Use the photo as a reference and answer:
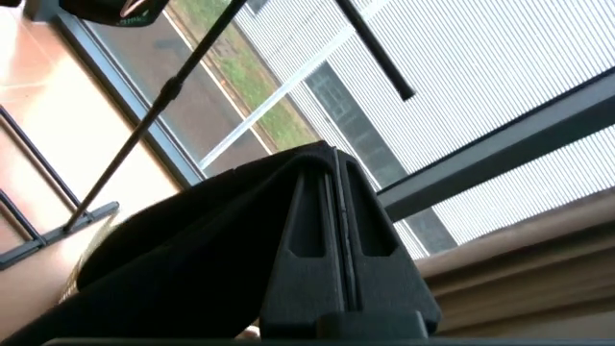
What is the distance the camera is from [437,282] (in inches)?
33.84

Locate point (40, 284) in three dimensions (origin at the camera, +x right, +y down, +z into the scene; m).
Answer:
(-0.763, 0.319, 0.879)

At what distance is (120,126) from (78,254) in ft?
1.56

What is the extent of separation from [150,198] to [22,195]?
1.172 feet

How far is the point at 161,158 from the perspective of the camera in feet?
4.05

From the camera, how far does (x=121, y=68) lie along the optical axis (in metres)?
1.22

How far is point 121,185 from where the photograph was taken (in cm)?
109.6

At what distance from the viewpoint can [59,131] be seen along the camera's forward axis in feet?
3.37

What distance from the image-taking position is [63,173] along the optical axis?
1.00 metres

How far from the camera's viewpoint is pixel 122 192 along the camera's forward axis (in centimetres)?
109.0

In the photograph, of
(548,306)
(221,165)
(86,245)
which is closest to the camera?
(548,306)

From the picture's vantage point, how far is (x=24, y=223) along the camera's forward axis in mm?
892

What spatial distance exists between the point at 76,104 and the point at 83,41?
252 millimetres

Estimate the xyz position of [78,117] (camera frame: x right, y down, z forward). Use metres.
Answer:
(-0.801, -0.195, 1.077)

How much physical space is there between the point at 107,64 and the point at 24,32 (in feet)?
0.83

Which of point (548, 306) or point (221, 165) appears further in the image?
point (221, 165)

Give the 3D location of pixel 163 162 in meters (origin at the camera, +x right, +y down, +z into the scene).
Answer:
(-0.567, -0.041, 1.234)

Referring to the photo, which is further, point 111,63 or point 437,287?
point 111,63

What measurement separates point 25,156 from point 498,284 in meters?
1.41

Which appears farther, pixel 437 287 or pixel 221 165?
pixel 221 165

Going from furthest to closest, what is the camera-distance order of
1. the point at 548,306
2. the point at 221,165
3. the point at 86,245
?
the point at 221,165, the point at 86,245, the point at 548,306

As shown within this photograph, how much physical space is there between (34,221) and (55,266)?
0.15 meters

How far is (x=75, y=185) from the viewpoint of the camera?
1.01 metres
